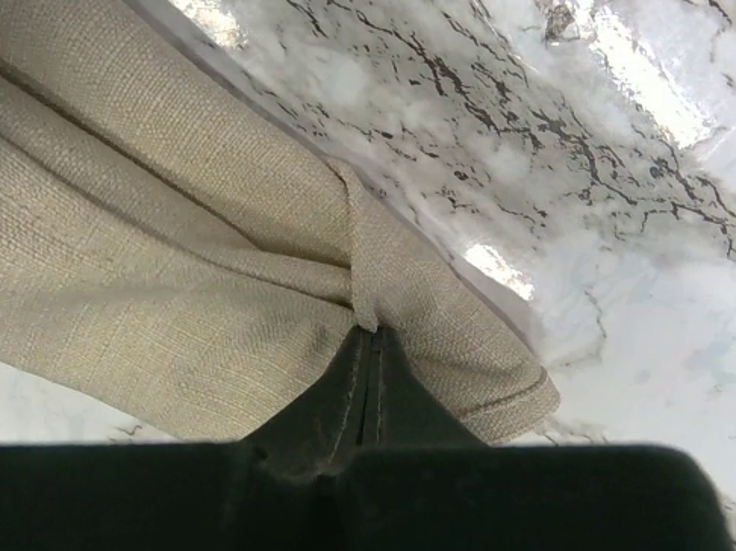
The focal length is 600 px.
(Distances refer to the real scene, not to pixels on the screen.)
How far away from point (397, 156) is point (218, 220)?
43mm

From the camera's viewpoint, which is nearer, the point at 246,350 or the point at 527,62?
the point at 527,62

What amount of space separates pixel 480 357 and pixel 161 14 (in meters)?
0.105

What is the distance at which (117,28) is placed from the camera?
120mm

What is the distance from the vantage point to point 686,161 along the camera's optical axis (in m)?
0.131

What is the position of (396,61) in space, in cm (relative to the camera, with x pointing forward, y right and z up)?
(12.5, 0.6, 4.6)

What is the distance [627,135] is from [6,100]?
0.132 meters

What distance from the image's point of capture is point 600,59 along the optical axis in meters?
0.121

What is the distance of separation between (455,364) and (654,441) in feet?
0.253

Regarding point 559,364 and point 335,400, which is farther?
point 559,364

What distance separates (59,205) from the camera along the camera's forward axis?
0.403 feet

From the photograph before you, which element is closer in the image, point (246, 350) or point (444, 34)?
point (444, 34)

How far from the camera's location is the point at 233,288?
0.449ft

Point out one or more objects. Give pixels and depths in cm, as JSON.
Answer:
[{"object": "napkin", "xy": [108, 199], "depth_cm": 12.7}]

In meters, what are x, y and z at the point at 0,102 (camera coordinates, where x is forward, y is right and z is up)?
(0.123, -0.074, 0.035)

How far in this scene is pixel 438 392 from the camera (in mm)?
146

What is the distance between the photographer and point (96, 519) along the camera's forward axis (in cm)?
3.3

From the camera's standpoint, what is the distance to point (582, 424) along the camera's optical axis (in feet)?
0.571
